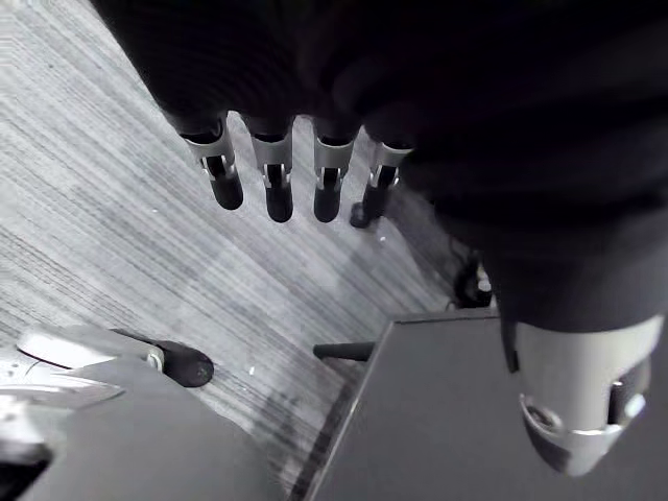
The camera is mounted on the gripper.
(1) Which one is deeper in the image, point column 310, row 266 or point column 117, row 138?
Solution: Point column 310, row 266.
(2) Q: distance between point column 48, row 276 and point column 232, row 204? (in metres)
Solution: 0.481m.
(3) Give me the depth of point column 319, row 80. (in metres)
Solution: 0.062m.
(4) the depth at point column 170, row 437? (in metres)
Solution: 0.130m.
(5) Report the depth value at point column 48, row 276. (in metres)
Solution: 0.474m.
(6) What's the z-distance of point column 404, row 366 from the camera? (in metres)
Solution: 0.438m.
